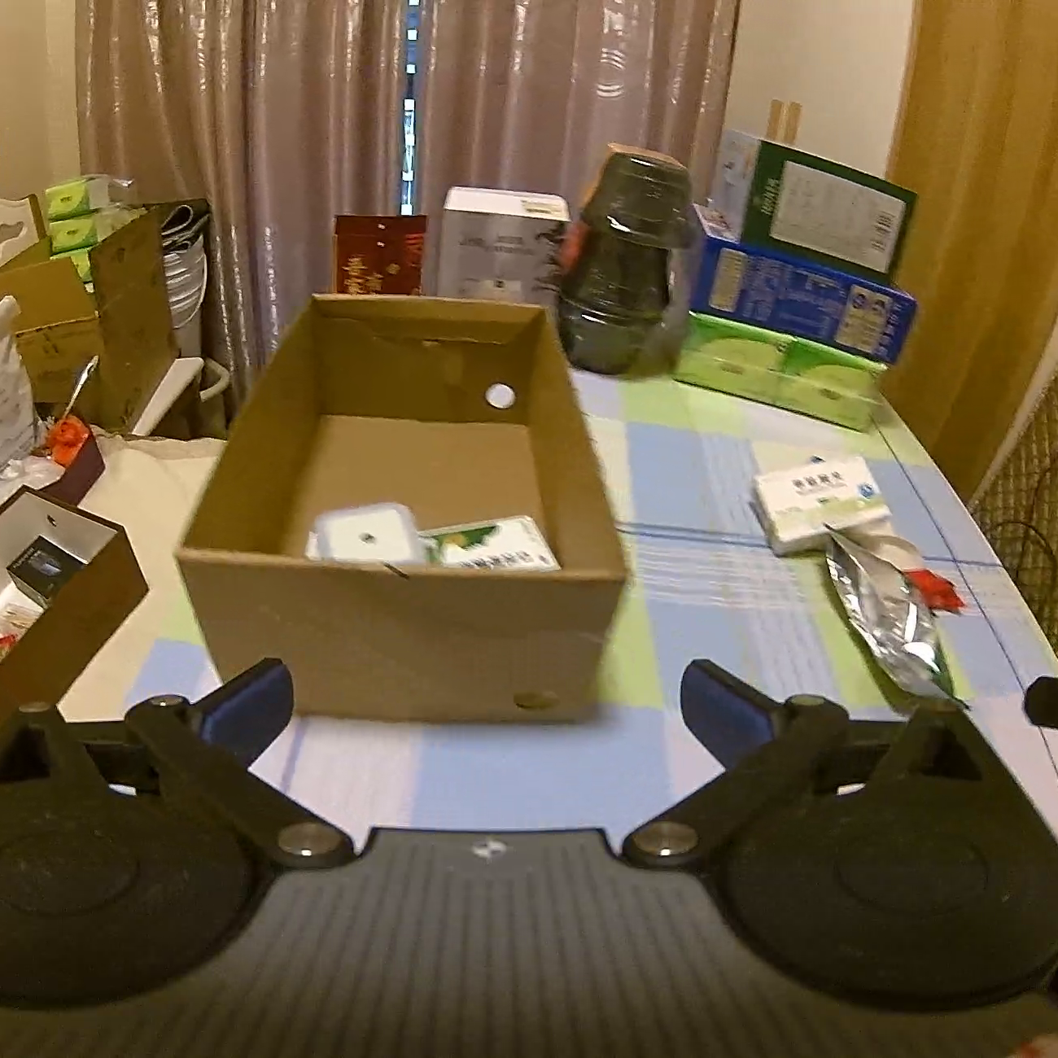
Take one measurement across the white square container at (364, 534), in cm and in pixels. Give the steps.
Actual size ≈ 6.5 cm
Opposite edges: (315, 533), (417, 533)
Size in the image = 417 - 315 = 102 px
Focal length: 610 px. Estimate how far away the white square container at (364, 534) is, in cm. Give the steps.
Distance from the camera = focal length · actual size / size in the image = 610 · 6.5 / 102 = 38.9 cm
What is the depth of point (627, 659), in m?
0.396
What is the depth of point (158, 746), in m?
0.076
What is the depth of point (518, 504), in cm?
50.7
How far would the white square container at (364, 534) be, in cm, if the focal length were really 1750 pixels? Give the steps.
Distance from the camera = focal length · actual size / size in the image = 1750 · 6.5 / 102 = 111.5 cm
